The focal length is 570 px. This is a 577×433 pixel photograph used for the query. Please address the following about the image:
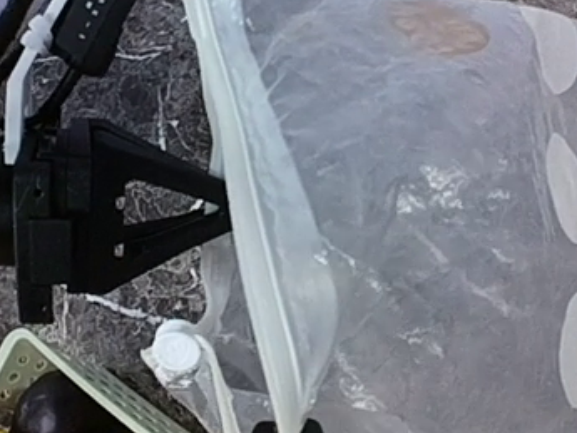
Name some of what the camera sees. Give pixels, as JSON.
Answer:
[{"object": "zipper", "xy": [268, 320]}]

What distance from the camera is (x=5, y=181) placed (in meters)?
0.203

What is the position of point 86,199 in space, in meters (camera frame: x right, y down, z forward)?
(-0.072, -0.005, 0.196)

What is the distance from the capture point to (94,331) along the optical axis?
430 millimetres

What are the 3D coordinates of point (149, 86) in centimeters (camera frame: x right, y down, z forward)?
(-13.0, -12.0, 51.5)

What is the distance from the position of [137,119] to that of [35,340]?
0.236 meters

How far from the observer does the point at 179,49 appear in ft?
1.703

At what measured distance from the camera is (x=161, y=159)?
0.750 feet

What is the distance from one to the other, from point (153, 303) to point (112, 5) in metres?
0.270

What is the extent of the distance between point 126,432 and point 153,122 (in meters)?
0.268

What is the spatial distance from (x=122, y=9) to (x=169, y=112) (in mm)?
298

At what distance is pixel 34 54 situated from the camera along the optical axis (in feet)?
0.625

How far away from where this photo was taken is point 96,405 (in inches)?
13.25

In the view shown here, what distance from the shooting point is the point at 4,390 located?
34.9cm

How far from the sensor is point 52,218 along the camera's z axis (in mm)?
190
